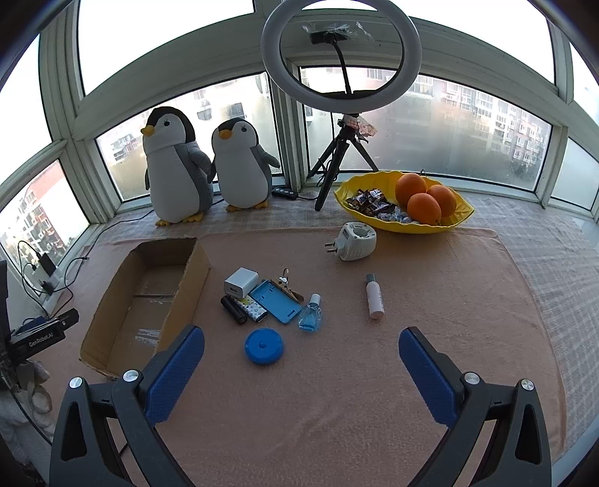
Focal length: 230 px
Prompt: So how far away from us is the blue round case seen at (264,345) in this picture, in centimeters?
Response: 27.3

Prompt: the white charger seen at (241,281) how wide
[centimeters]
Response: 5.2

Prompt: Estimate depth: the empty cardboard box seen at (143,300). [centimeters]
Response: 35.1

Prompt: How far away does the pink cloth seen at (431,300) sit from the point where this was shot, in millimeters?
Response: 306

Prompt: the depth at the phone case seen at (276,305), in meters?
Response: 0.327

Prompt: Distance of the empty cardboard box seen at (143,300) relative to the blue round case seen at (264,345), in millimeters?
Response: 259

